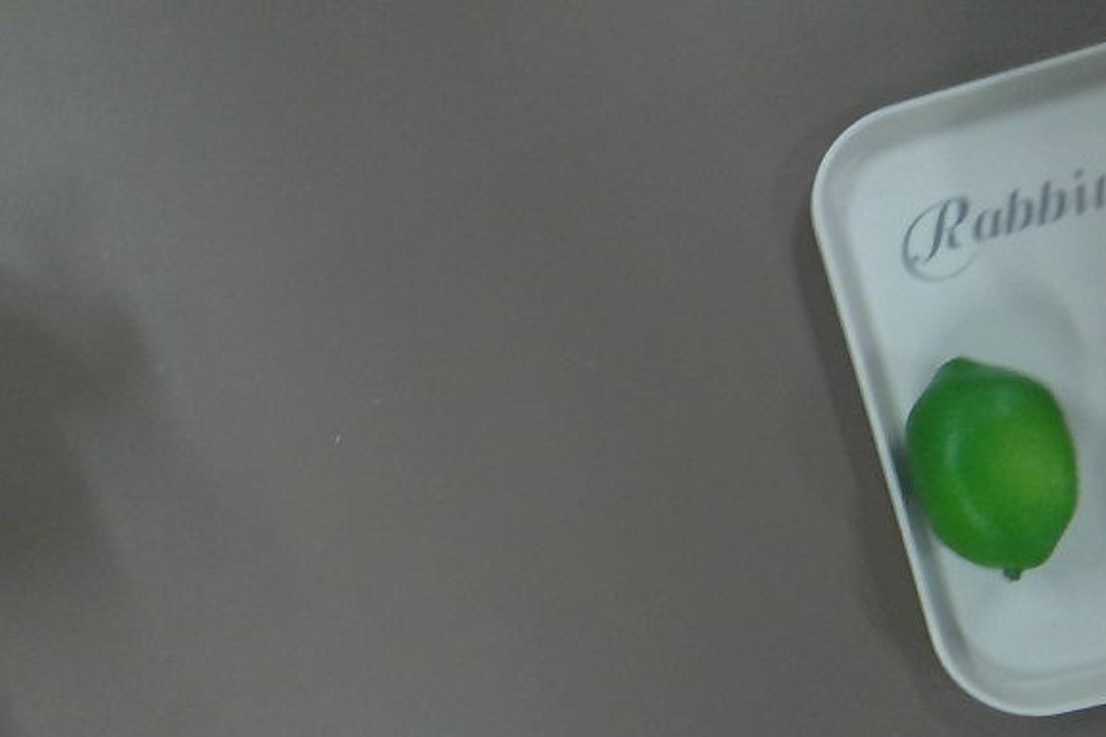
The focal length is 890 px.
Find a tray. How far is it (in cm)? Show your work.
Position in the image: (987, 210)
Opposite edges: (985, 79), (985, 703)
Span in the image = 703 - 79 = 624 px
True span ≈ 21.7 cm
Distance = focal length × true span / span in the image = 890 × 21.7 / 624 = 31.0 cm
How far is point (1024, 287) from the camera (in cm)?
31.6
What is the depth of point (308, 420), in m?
0.352
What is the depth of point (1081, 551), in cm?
31.6
